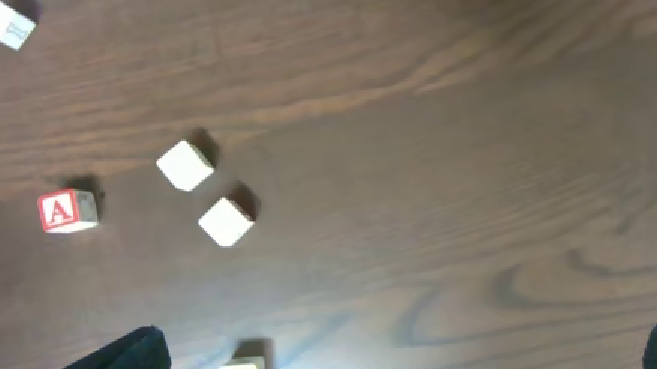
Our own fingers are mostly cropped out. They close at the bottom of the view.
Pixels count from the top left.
- Left/right offset of the cube near [68, 206] with respect to the end effector? Answer in a sentence.
- The arm's lateral step to align the jaws with the cube near [68, 206] is 0.282 meters left.
- How far away along the pointing direction is the cube near [68, 206] from the gripper fingertips? Answer in a sentence.
- The axial distance from the jaws to the cube near [68, 206] is 0.291 meters.
